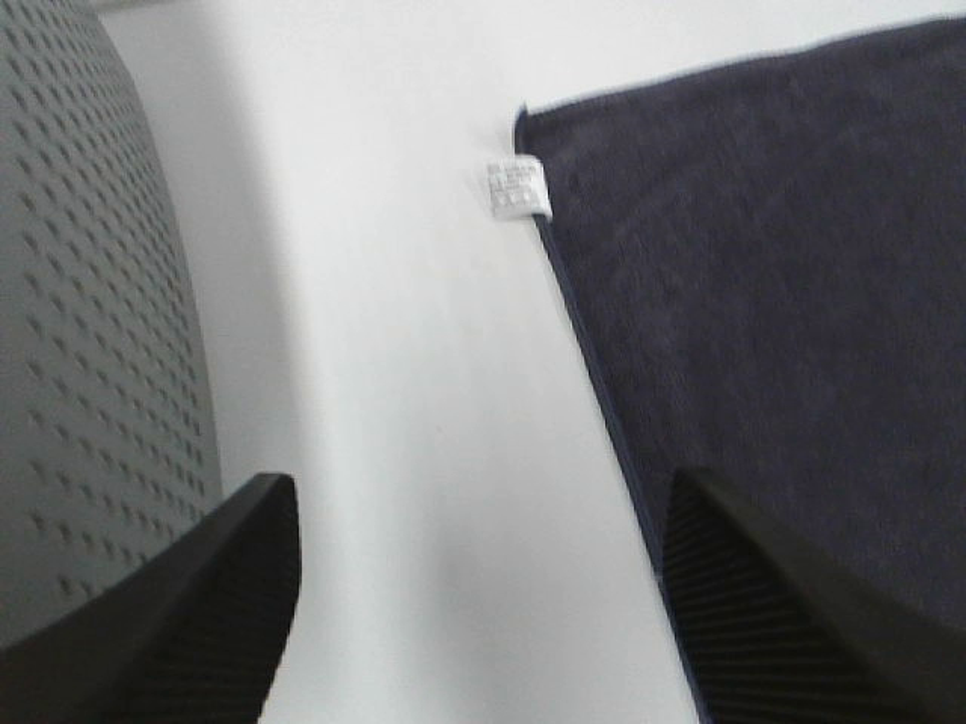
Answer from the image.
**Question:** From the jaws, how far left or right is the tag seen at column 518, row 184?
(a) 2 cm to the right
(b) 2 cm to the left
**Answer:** (a) 2 cm to the right

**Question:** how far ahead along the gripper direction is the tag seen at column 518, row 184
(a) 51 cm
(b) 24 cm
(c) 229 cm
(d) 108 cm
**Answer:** (b) 24 cm

